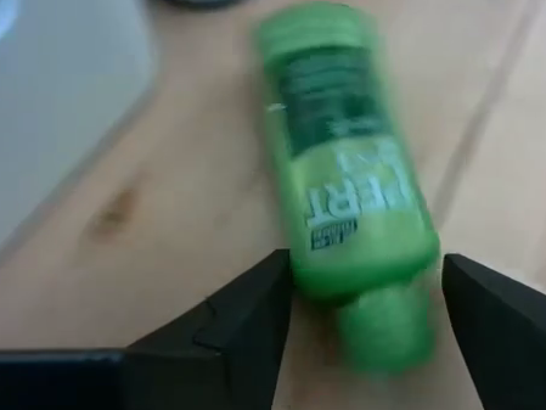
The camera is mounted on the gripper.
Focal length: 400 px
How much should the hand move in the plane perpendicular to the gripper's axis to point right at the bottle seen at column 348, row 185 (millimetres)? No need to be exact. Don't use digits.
Left seven millimetres, then up twenty-seven millimetres.
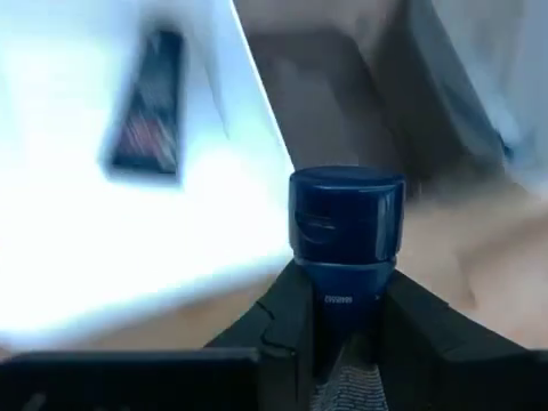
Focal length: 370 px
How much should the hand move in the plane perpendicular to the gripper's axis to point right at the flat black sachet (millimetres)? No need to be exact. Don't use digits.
Left one hundred ten millimetres, then up thirty-eight millimetres.
